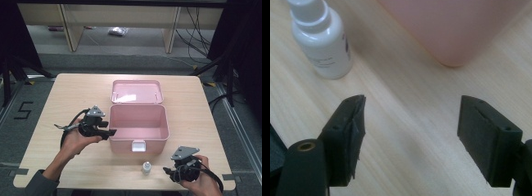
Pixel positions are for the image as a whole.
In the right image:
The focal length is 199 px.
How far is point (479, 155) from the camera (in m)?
0.08
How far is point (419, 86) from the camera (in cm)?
16.4
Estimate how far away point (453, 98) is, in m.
0.16
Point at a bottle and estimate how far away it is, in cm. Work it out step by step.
Location: (320, 35)
Endpoints: (294, 37), (343, 24)
Span in pixels = √((343 − 294)² + (37 − 24)²) = 51 px
Actual span ≈ 2.9 cm
Depth = focal length × actual span / span in pixels = 199 × 2.9 / 51 = 11.3 cm
